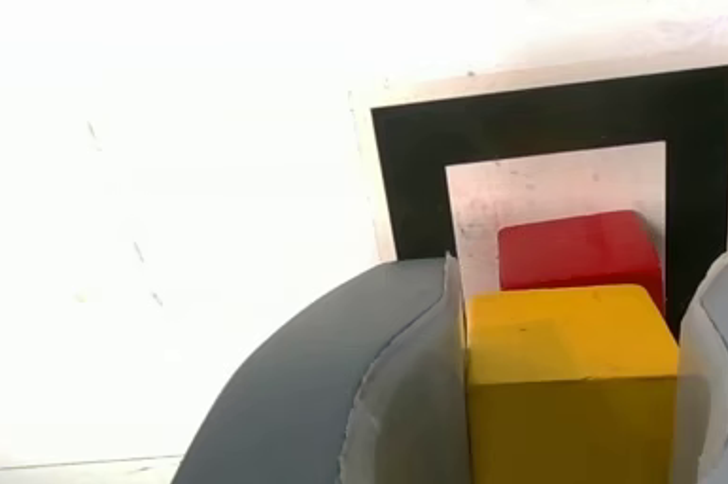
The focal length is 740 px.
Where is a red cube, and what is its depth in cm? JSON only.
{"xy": [581, 252], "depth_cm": 19.0}
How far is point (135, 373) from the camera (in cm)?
24.4
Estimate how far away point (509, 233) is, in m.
0.211
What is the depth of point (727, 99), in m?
0.197
